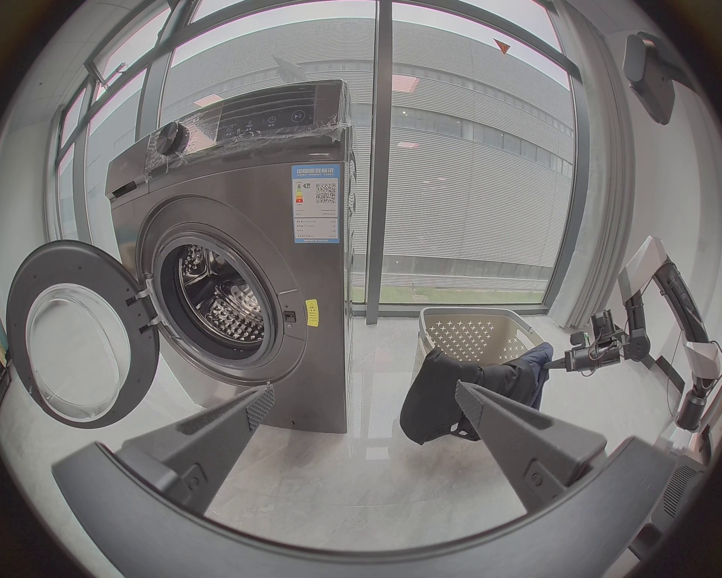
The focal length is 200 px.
[request] Depth to pixel column 428, row 186, please. (in centimeters)
[reply] 94.0 cm
[request] Find the distance between pixel column 266, row 458 and the camera. (in centimeters)
[reply] 43.8 cm
[request] Report the depth value at pixel column 219, row 298. (in centimeters)
[reply] 64.6 cm
[request] How far does pixel column 335, row 232 lie from the point of view of this shot? (in centimeters)
[reply] 27.0 cm
[request] How far away from the viewer does pixel column 235, row 304 sit? (in centimeters)
[reply] 65.4 cm
[request] How far into the scene is pixel column 214, row 385, counting from the camera? (in centimeters)
[reply] 45.1 cm
[request] Distance of pixel column 321, row 160 from the lens? (in centimeters)
[reply] 22.7 cm
